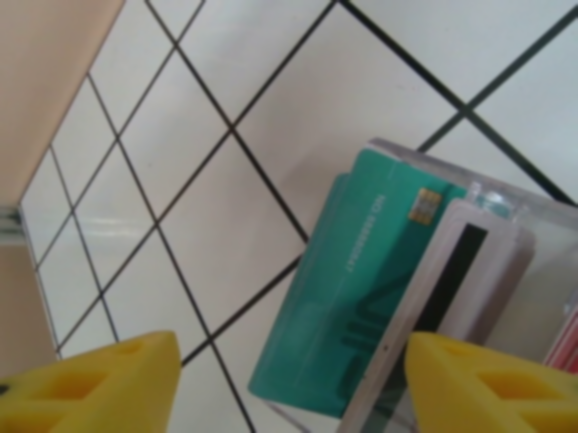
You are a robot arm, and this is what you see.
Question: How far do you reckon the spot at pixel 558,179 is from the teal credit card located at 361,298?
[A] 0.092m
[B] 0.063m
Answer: A

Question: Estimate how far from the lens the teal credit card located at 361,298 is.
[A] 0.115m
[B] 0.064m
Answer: A

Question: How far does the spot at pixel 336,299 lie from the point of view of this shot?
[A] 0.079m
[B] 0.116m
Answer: B

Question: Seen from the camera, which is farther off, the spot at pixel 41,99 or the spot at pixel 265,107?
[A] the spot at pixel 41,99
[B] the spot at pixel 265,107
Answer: A

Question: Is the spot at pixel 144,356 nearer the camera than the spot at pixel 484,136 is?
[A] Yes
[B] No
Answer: A

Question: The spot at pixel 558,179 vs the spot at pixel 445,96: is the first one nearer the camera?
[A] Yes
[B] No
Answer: A

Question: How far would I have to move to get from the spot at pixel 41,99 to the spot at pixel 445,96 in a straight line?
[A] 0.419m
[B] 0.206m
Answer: A

